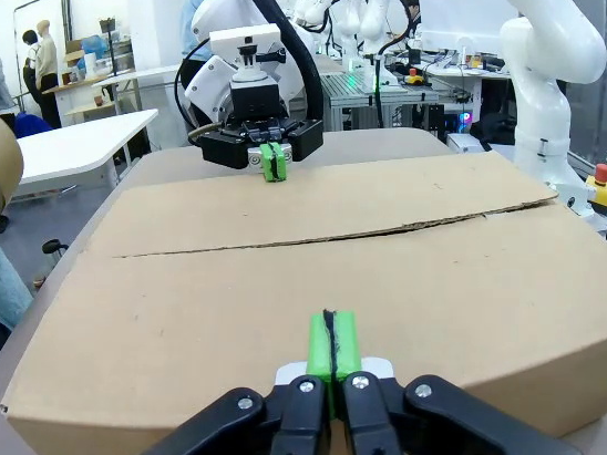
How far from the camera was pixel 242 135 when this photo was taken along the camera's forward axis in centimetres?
37.4

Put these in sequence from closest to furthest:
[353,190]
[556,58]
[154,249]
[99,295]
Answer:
[99,295], [154,249], [353,190], [556,58]

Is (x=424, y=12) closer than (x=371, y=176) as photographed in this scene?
No

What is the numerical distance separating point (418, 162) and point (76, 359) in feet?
1.013

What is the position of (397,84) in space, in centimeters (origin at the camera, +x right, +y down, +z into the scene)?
(53.9, -82.2, 216.9)

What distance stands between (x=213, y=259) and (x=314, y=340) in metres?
0.119

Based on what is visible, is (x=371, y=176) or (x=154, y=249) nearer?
(x=154, y=249)

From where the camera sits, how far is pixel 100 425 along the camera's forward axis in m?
0.131

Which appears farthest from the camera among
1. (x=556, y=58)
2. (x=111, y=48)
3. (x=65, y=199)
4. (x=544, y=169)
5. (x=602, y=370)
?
(x=111, y=48)

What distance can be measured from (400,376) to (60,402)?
0.141 metres

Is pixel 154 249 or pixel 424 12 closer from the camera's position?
pixel 154 249

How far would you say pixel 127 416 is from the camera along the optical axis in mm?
135

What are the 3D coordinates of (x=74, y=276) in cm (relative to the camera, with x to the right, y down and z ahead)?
(-14.3, 3.1, 22.2)

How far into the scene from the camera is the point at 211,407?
95mm

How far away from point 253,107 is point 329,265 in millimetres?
244

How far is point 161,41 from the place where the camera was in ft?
11.095

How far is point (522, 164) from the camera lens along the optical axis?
2.211 feet

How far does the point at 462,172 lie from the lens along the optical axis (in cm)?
32.3

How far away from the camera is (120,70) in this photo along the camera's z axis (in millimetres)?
3856

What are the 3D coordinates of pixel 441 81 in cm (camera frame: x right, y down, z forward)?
(80.0, -84.7, 213.1)

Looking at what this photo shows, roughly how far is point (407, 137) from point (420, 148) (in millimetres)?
64

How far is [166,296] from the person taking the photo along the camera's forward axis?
0.667 feet

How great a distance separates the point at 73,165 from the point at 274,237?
31.72 inches
